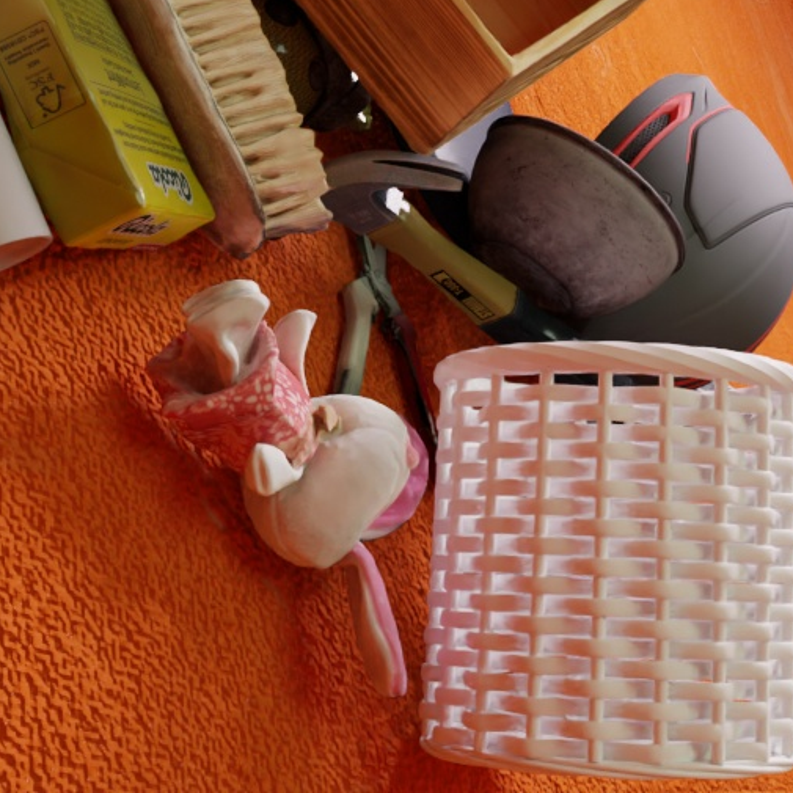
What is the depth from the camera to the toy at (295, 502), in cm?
65.2
